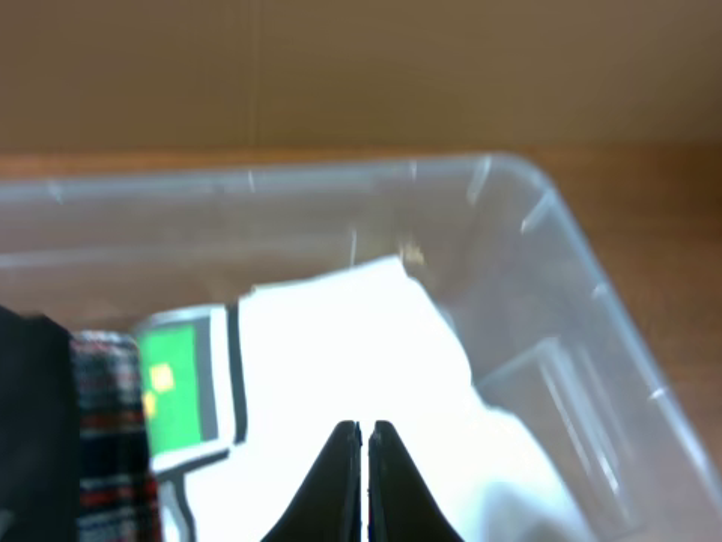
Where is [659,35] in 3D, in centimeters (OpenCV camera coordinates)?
(25.7, -20.2, 41.1)

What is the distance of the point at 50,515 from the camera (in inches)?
7.11

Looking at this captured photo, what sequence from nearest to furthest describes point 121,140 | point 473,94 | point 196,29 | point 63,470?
point 63,470 < point 196,29 < point 121,140 < point 473,94

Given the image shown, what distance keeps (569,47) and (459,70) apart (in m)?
0.096

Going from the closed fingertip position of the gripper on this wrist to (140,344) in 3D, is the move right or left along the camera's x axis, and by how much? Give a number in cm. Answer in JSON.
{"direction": "left", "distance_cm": 10.2}

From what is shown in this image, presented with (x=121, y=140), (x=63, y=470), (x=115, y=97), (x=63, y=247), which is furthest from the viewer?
(x=121, y=140)

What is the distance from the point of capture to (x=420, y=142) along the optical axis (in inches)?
17.94

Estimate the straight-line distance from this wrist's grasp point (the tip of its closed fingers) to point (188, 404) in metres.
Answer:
0.140

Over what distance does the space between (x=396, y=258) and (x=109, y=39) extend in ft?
0.763

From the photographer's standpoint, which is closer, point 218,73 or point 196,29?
point 196,29

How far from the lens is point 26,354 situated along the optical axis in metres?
0.209

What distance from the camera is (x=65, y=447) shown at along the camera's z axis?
19.9 cm

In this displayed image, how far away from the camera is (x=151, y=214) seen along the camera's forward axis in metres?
0.228

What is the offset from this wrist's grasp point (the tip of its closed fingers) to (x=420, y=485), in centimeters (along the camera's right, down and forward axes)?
(0.7, -0.4, -2.7)

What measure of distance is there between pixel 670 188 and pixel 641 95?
10.0 centimetres

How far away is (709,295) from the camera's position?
16.40 inches

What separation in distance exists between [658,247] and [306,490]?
47.0 centimetres

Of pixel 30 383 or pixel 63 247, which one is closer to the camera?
pixel 30 383

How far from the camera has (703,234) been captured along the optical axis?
461mm

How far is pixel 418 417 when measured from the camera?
215 millimetres

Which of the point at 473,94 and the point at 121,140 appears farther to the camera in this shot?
the point at 473,94

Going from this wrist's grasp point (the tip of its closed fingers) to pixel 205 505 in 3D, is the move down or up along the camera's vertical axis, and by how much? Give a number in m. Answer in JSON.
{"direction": "down", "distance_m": 0.059}

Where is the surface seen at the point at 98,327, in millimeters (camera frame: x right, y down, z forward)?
(-150, 32, 281)

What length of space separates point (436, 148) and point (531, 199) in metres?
0.222

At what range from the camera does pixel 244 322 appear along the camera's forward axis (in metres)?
0.235

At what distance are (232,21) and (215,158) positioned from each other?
11.7cm

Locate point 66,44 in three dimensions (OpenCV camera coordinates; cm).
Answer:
(-18.7, -14.4, 31.2)
